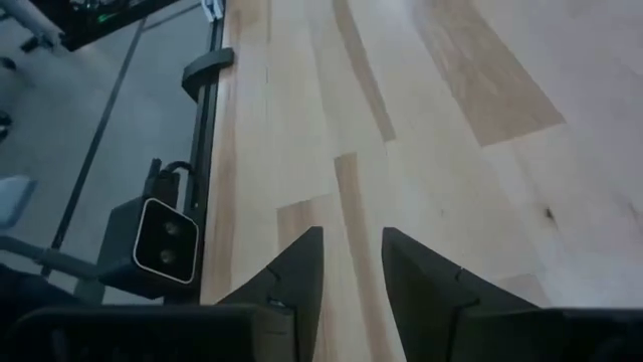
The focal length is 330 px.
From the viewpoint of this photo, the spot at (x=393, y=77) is 24.3 cm away.
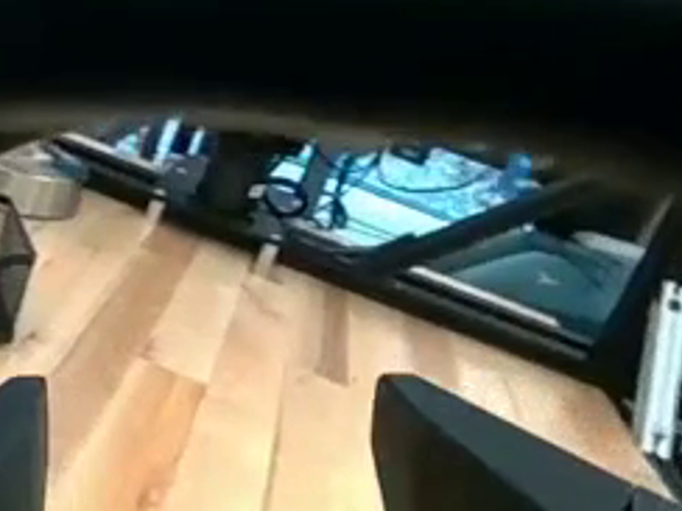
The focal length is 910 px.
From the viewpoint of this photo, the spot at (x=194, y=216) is 79.1 cm away.
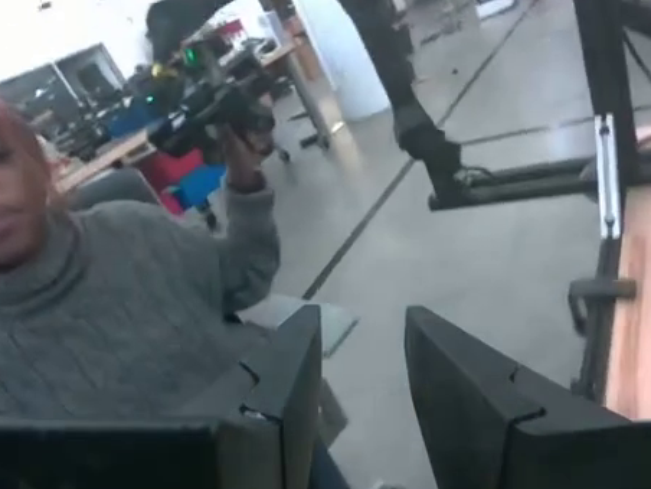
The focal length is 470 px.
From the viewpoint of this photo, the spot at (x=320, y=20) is 409.7 cm away.
